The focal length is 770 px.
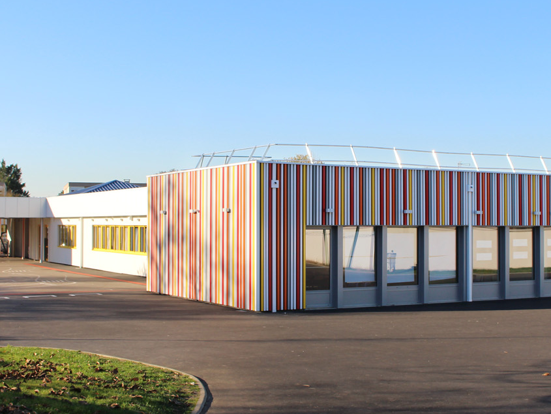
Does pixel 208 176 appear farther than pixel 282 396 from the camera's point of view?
Yes

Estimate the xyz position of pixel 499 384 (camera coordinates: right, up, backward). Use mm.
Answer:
(3081, -2451, -10468)

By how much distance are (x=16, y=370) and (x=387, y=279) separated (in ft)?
44.6

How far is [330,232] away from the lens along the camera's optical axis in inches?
868

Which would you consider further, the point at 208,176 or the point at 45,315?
the point at 208,176

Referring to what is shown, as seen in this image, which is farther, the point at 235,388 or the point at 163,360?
the point at 163,360

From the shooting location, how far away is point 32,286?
94.1 ft

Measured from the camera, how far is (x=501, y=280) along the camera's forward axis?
24475mm

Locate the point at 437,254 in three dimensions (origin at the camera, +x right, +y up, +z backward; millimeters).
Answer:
(5010, -1483, -23518)

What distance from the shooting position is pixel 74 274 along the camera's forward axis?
35992 mm

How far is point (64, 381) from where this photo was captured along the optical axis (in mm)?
9885

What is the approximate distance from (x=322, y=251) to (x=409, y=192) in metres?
3.29

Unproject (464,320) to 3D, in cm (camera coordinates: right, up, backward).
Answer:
(460, -276, -1854)

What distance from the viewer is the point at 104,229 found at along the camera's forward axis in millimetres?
38498

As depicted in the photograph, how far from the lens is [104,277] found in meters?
33.7

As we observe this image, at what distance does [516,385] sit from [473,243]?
13981mm

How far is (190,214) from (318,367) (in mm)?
13033

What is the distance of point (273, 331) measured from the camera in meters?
16.4

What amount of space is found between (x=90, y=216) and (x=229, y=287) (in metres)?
19.8

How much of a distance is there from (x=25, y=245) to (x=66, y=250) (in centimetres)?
1131

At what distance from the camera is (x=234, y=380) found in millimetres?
10943

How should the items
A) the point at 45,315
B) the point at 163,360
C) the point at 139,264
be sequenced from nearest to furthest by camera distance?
the point at 163,360
the point at 45,315
the point at 139,264

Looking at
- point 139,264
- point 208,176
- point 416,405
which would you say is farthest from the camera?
point 139,264
